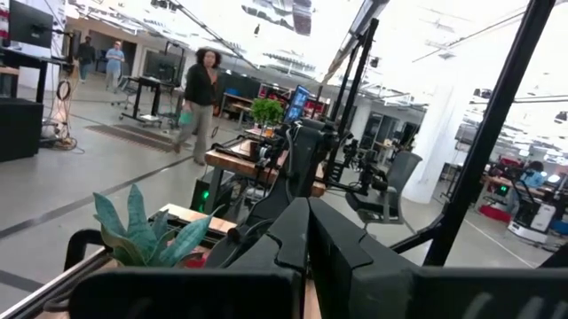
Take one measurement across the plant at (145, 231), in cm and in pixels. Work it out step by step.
True size ≈ 15.0 cm
Edges: (96, 213), (193, 249)
Size in the image = √((193 − 96)² + (249 − 213)²) = 103 px
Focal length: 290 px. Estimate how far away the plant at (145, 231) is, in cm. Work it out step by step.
Depth = focal length × true size / size in the image = 290 × 15.0 / 103 = 42.2 cm
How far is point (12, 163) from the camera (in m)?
2.887
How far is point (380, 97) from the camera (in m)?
5.247
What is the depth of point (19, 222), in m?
2.045
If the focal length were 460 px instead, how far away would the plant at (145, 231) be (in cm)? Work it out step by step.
Depth = focal length × true size / size in the image = 460 × 15.0 / 103 = 67.0 cm
